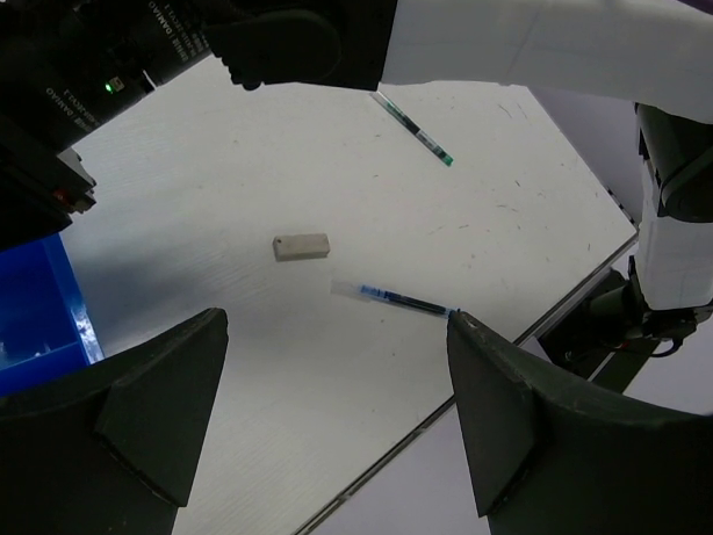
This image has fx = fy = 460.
> From where this photo was taken, how far away is the surface at (222, 413)?
36.7 centimetres
> Where in the image do you see a white eraser, and how far from the camera (in cm)?
(302, 246), 44.7 centimetres
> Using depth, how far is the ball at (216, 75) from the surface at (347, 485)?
ball not found
> Do you have the thin blue pen in sight? Return a boolean.
true
